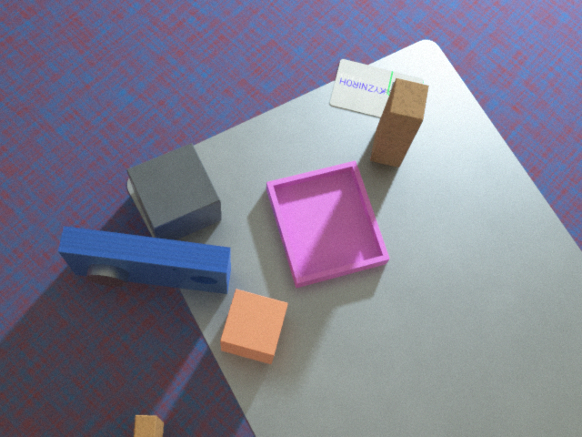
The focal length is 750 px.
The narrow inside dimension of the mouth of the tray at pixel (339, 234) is 3 inches.
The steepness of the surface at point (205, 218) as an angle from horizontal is 90 deg.
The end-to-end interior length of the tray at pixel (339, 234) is 4 inches.
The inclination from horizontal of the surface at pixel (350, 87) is 0 deg.
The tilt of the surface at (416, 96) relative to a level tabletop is 0 deg.
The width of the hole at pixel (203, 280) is 1 inch.
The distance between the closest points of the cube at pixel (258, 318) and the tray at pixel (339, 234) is 1 inch.
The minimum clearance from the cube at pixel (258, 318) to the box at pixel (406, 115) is 7 inches.
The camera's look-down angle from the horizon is 70 deg.
